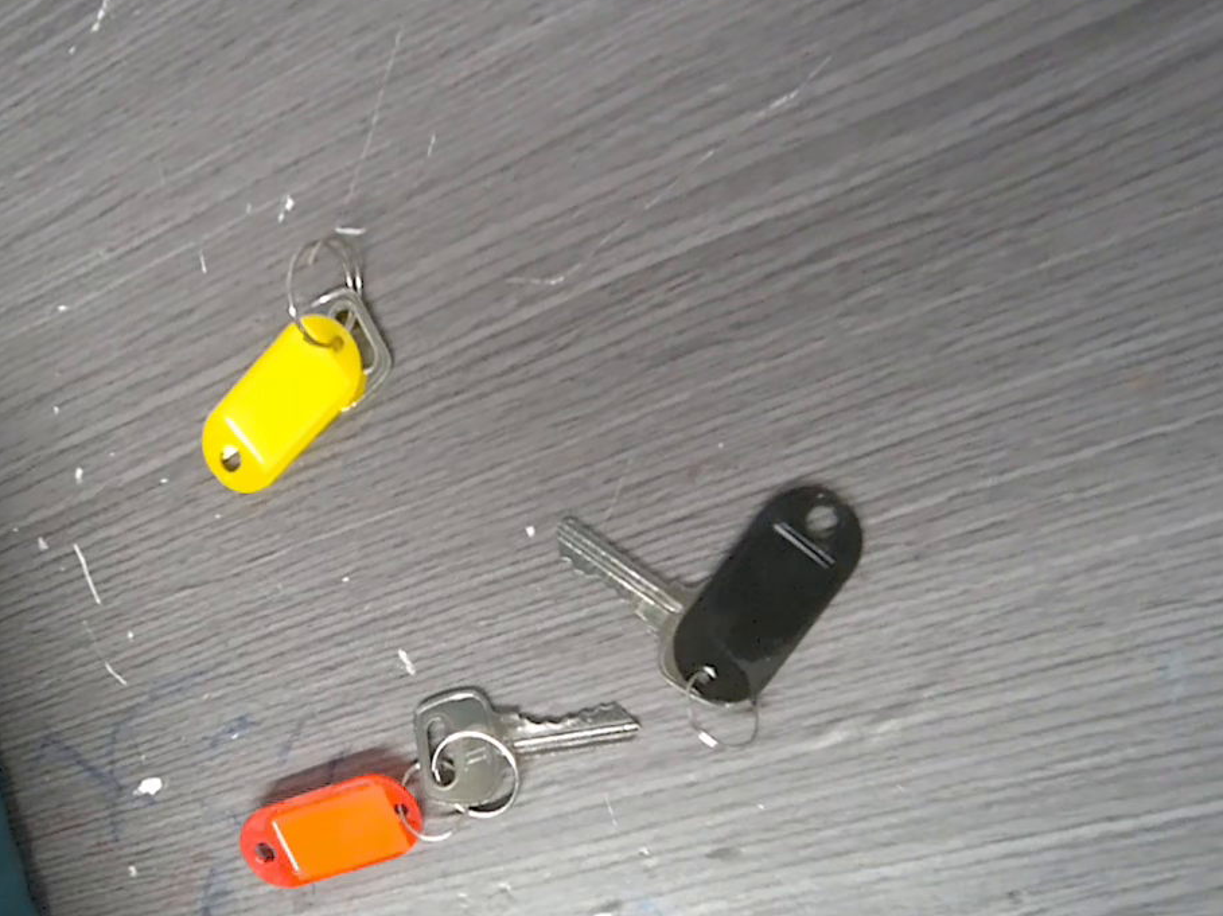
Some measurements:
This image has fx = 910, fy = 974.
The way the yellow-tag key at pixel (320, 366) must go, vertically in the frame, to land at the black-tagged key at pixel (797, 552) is down.
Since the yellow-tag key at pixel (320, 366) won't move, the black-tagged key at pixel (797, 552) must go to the left in the image to meet it.
